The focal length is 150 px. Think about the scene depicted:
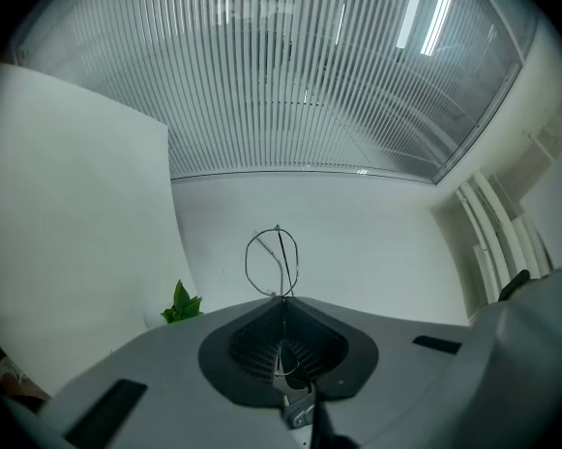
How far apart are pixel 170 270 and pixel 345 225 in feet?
2.54

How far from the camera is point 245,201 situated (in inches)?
25.15

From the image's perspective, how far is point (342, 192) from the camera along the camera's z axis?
670 mm

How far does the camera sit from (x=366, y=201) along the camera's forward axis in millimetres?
680

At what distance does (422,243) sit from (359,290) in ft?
1.82

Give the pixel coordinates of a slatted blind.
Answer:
[309, 83]

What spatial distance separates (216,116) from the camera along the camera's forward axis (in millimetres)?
415

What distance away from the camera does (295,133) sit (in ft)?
1.62

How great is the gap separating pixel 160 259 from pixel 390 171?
43.34 inches

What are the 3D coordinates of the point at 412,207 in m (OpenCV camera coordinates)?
(0.815, -0.110, 0.708)

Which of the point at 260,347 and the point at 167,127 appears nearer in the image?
the point at 260,347

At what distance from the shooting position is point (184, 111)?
14.86 inches

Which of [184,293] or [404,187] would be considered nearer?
[184,293]

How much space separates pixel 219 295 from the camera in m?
0.62

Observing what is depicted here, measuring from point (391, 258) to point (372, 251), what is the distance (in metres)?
0.14

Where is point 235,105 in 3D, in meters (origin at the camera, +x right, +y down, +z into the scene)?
(-0.152, -0.386, 0.389)

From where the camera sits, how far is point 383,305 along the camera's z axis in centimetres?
64.4

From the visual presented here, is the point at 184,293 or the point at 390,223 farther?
the point at 390,223
